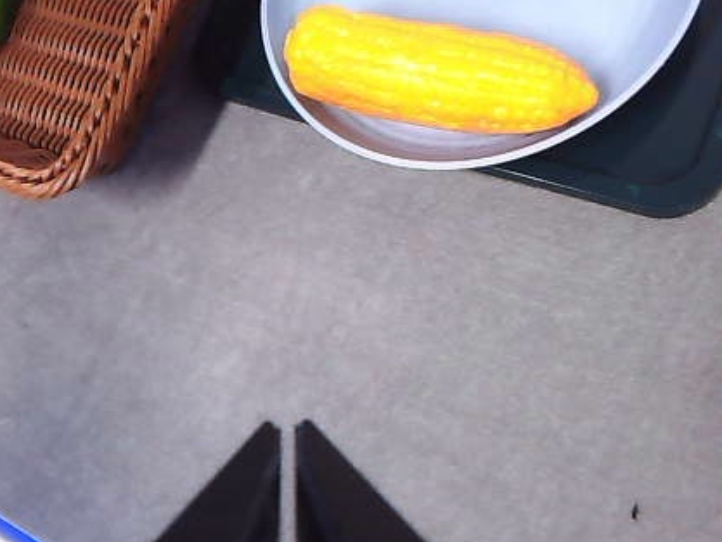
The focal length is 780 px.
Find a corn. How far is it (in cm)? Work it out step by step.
Location: (452, 77)
Opposite edges: (284, 49), (595, 101)
Apparent size = √((595 - 284)² + (101 - 49)²) = 315 px
Real size ≈ 13.6 cm
Depth = focal length × real size / apparent size = 780 × 13.6 / 315 = 33.7 cm
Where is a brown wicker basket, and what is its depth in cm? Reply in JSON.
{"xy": [40, 115], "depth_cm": 44.9}
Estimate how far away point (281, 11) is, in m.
0.392
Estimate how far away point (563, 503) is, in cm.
30.9
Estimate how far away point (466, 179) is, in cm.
36.2
